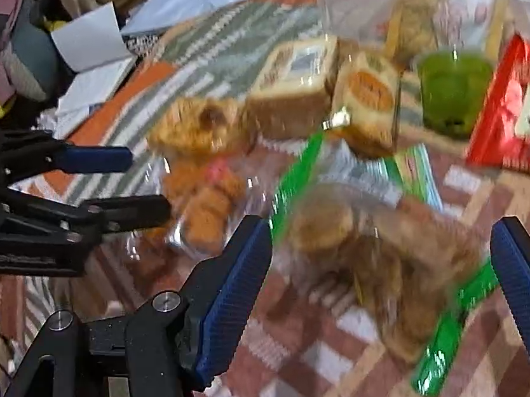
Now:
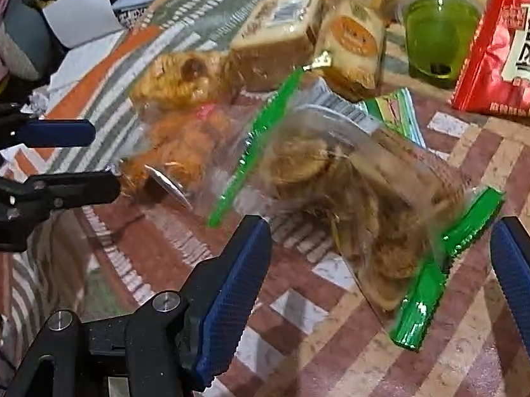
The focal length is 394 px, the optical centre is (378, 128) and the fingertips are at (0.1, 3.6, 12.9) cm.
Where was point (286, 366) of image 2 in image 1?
out of view
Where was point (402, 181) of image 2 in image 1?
[423, 247]
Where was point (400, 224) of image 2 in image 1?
[420, 285]
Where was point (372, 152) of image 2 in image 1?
[395, 220]
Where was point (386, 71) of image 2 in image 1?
[401, 123]
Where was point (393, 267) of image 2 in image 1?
[414, 326]
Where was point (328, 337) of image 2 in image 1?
[354, 386]
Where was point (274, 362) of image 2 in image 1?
out of view
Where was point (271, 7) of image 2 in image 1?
[286, 55]
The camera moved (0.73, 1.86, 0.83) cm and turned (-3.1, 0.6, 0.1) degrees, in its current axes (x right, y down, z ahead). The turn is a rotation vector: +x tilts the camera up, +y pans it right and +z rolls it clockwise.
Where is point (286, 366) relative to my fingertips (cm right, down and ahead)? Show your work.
Match in image 1: out of view, so can't triangulate
Depth: about 11.8 cm
Right of the camera: about -3.2 cm
Down from the camera: about 8.4 cm
From the fingertips = (right, down, depth) - fingertips = (-3.2, 8.4, 11.8) - (0.1, 3.6, 12.9) = (-3.3, 4.8, -1.1) cm
Would closing now pinch that exact spot? no
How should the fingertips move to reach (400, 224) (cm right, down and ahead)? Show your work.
Match in image 1: (420, 285)
Lens distortion: too large to triangulate
Depth: about 13.8 cm
Right of the camera = (x - centre x) * depth / focal length = (400 - 378) * 13.8 / 394 = 0.8 cm
Down from the camera = (y - centre y) * depth / focal length = (224 - 128) * 13.8 / 394 = 3.4 cm
From the fingertips = (right, down, depth) - fingertips = (0.8, 3.4, 13.8) - (0.1, 3.6, 12.9) = (0.7, -0.2, 0.9) cm
Would closing now pinch that exact spot? maybe
